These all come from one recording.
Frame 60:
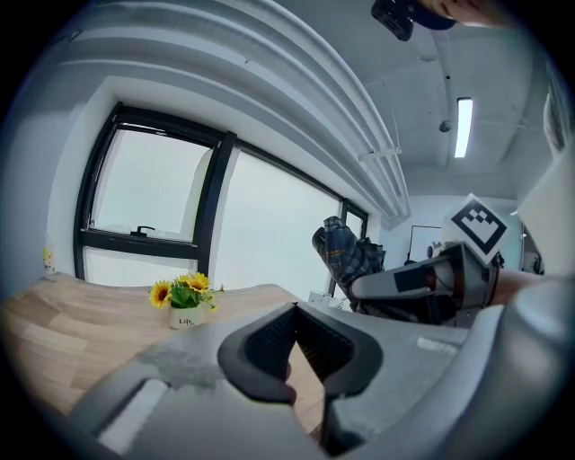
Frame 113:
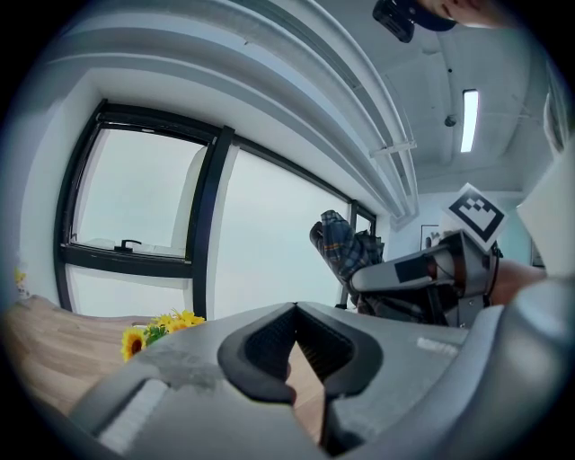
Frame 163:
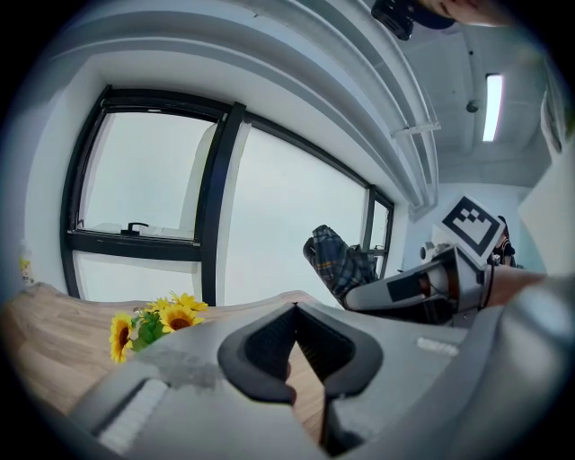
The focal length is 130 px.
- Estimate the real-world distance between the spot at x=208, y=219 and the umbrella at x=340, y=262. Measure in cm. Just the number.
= 65.3
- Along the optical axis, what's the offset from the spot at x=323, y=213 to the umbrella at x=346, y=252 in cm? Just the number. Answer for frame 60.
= -149.3
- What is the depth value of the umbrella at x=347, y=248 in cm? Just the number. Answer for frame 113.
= 16.1
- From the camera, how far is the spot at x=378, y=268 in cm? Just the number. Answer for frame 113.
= 12.4
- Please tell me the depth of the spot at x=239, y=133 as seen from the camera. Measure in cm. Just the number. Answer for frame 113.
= 77.0
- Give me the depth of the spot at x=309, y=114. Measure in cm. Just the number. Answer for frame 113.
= 78.9
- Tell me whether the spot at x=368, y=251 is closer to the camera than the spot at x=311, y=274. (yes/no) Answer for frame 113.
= yes
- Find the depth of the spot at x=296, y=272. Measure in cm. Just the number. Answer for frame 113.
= 117.7
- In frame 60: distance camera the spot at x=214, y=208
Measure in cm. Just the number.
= 82.9
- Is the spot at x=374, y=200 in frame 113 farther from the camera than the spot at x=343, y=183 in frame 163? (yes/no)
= yes
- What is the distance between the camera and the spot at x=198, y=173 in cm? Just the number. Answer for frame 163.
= 62.8
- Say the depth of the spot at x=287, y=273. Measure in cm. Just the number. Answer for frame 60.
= 136.1
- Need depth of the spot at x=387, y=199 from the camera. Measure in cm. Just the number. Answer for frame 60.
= 203.6
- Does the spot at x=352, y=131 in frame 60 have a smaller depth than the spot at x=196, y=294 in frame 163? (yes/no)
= no
